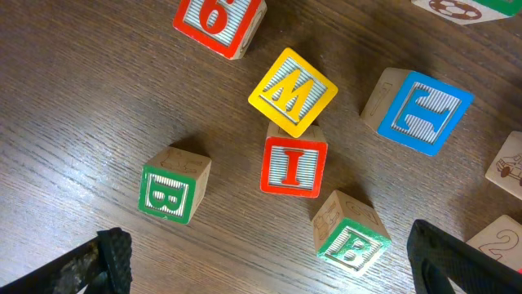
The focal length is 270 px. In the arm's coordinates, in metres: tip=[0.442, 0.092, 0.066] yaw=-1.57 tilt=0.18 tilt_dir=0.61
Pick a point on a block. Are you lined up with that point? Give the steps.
Block: pixel (416, 109)
Spot straight below the gripper: (268, 188)
Error right in the image ≈ 0.064 m
Error up in the image ≈ 0.043 m
Image right, in the arm's axes = (cos(yaw), sin(yaw)) = (cos(-1.57), sin(-1.57)) = (0.001, -1.000)
Image up, in the arm's axes = (-sin(yaw), cos(yaw)) = (1.000, 0.001)
Move = error right × image right + error up × image up = 0.064 × (0.001, -1.000) + 0.043 × (1.000, 0.001) = (0.043, -0.064) m
Goal = tip + move = (0.442, 0.092) + (0.043, -0.064) = (0.485, 0.028) m
Length of the move = √(0.043² + (-0.064)²) = 0.077 m
Lined up (within 0.02 m)? 0.077 ≥ 0.02, so no
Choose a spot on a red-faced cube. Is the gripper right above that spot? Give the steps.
Red-faced cube: pixel (294, 159)
Spot straight below the gripper: (268, 188)
Error right in the image ≈ 0.012 m
Error up in the image ≈ 0.016 m
Image right, in the arm's axes = (cos(yaw), sin(yaw)) = (cos(-1.57), sin(-1.57)) = (0.001, -1.000)
Image up, in the arm's axes = (-sin(yaw), cos(yaw)) = (1.000, 0.001)
Move = error right × image right + error up × image up = 0.012 × (0.001, -1.000) + 0.016 × (1.000, 0.001) = (0.016, -0.012) m
Goal = tip + move = (0.442, 0.092) + (0.016, -0.012) = (0.458, 0.080) m
Length of the move = √(0.016² + (-0.012)²) = 0.02000 m
Lined up (within 0.02 m)? 0.02000 ≥ 0.02, so no
